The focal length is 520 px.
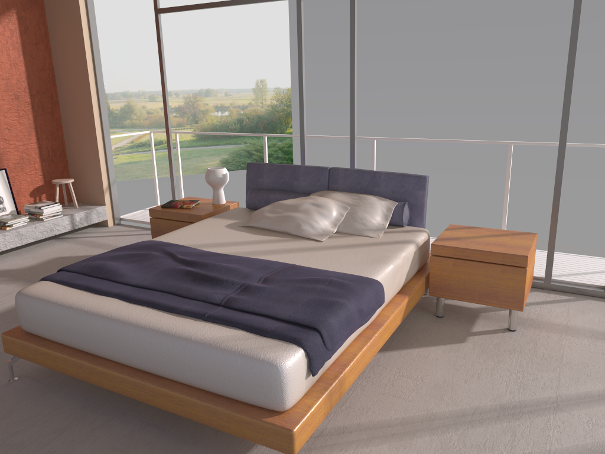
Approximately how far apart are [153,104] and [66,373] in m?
21.0

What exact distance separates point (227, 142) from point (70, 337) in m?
21.6

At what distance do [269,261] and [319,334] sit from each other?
0.98 metres

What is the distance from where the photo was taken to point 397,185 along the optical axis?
13.6 ft

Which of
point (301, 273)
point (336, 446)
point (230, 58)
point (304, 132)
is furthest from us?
point (230, 58)

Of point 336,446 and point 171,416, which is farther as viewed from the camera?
point 171,416

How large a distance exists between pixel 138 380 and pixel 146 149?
70.0 ft

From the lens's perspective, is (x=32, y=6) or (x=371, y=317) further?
(x=32, y=6)

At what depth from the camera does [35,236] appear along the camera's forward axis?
5.57 m

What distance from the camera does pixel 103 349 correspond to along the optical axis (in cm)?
267

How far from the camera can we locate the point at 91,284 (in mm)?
3008

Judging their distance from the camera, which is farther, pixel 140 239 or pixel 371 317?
pixel 140 239

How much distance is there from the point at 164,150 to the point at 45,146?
17146 millimetres

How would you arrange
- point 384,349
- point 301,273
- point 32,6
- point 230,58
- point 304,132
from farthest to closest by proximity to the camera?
point 230,58 → point 32,6 → point 304,132 → point 384,349 → point 301,273

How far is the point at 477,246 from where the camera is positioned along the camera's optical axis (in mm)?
3535

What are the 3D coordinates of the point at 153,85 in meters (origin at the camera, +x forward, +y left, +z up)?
(22.08, 6.29, 5.96)

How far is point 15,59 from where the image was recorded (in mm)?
5761

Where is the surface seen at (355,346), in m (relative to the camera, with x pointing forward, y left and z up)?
(2.79, -0.29, -0.63)

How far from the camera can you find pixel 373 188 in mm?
4239

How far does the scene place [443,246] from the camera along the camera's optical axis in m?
3.59

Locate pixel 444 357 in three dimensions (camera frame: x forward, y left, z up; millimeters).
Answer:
(3252, -882, -809)

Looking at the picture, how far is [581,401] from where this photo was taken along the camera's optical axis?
2.78 metres

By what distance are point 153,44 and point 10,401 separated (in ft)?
69.3
